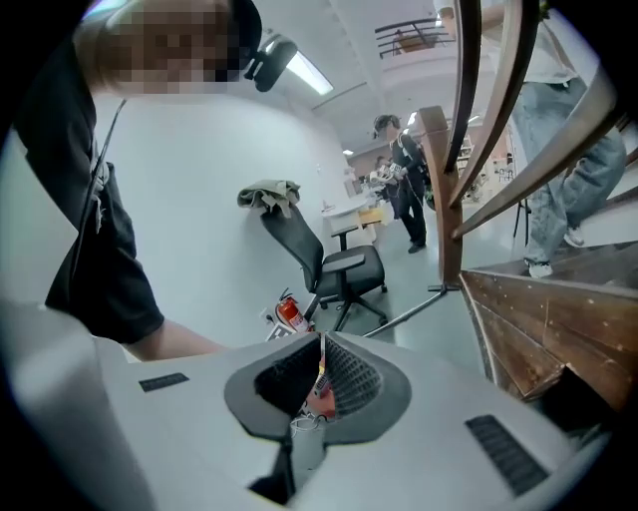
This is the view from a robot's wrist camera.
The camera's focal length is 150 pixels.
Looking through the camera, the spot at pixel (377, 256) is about 1069 millimetres away.
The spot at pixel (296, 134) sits 1615 millimetres from the camera.
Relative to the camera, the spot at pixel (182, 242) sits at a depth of 627 millimetres.
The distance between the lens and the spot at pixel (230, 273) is 843 millimetres.
